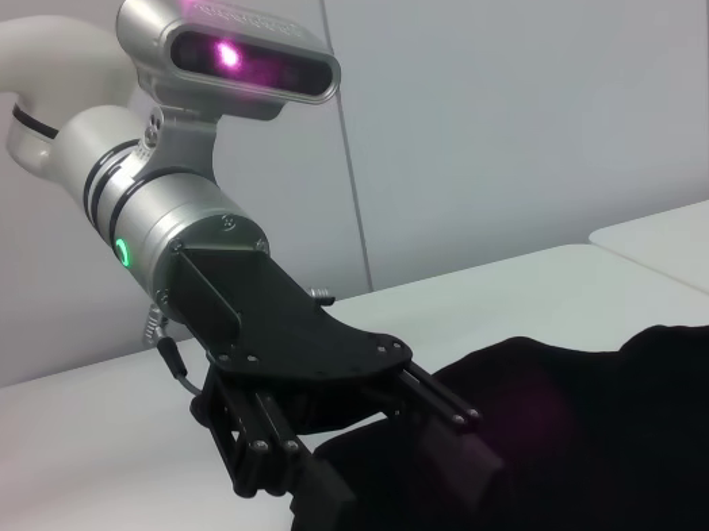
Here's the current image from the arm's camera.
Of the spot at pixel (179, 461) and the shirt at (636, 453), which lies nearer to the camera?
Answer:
The shirt at (636, 453).
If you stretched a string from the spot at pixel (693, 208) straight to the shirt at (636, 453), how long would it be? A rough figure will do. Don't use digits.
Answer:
Forty-eight centimetres.
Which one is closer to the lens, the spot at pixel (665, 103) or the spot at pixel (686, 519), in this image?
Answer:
The spot at pixel (686, 519).
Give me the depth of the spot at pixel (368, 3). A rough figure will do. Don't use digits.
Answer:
Seventy-seven centimetres.
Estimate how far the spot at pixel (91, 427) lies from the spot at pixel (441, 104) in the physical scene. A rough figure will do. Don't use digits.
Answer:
Forty-four centimetres.
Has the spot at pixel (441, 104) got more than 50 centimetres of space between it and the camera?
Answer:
Yes.
